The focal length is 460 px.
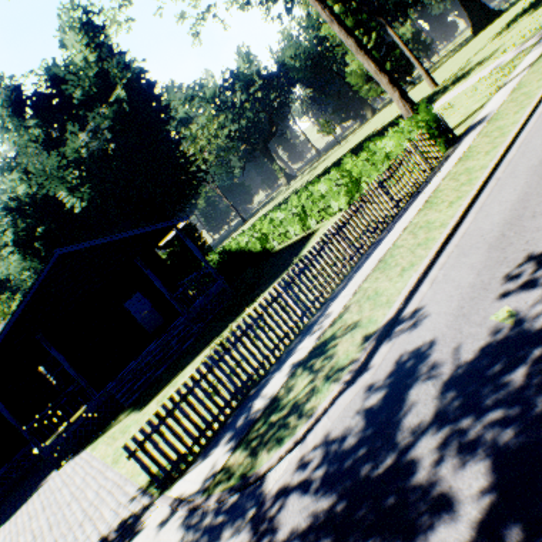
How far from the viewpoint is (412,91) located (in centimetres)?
6048

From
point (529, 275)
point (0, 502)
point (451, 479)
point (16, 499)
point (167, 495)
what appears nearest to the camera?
point (451, 479)

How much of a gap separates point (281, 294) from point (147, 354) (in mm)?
11235

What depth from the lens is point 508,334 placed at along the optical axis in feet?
18.8

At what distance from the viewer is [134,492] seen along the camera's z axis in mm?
10709

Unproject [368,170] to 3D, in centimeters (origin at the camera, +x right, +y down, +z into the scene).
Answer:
(408, -422, 1839)

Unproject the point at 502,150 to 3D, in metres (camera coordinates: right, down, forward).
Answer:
(6.12, -3.20, 11.48)

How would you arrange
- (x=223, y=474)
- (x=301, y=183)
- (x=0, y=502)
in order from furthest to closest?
1. (x=301, y=183)
2. (x=0, y=502)
3. (x=223, y=474)

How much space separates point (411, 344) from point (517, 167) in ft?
18.8

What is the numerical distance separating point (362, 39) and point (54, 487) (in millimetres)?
70284

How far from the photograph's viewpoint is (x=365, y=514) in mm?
5118

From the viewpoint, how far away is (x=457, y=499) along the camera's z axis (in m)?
4.41

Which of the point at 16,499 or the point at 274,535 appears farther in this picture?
the point at 16,499

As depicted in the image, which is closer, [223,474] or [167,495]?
[223,474]

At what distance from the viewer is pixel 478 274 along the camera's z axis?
749 centimetres

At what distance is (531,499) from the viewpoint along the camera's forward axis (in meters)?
3.89

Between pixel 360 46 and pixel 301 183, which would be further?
pixel 301 183

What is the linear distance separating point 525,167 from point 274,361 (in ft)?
23.5

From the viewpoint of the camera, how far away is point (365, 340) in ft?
27.2

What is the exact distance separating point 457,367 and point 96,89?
3599cm

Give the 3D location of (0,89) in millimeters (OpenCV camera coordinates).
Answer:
(-22234, -15164, 37523)

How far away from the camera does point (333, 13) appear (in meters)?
17.8

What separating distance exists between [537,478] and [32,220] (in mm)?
37182
